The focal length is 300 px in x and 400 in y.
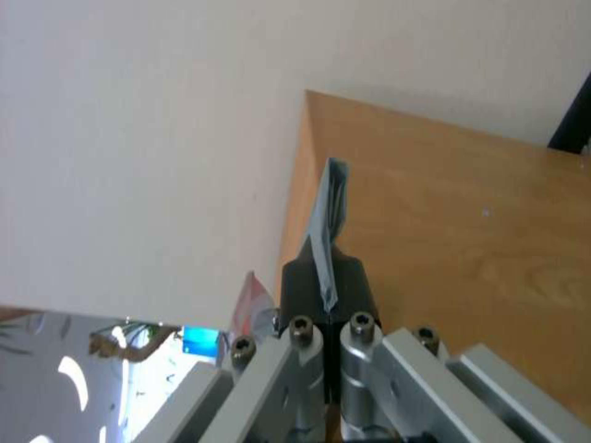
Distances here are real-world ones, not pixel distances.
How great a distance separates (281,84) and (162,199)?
231 mm

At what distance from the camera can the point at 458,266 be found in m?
0.21

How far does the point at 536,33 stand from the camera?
406 mm

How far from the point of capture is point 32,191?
45.1 centimetres

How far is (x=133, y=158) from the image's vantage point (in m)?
0.44

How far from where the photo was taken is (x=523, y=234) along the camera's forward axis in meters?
0.25

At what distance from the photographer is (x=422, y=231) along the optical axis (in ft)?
0.74

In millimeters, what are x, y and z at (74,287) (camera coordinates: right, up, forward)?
(-405, -88, 543)

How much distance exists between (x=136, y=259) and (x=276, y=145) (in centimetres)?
29.5

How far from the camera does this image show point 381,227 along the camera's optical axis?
220 millimetres

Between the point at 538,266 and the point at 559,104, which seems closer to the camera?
the point at 538,266

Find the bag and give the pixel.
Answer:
(329,208)

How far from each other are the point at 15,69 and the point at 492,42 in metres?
0.62

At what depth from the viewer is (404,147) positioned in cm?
31.3

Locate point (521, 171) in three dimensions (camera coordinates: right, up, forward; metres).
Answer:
(0.251, 0.043, 0.332)

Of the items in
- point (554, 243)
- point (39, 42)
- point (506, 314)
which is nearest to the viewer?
point (506, 314)

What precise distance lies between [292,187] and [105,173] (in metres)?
0.28

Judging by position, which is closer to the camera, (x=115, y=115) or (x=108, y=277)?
(x=115, y=115)
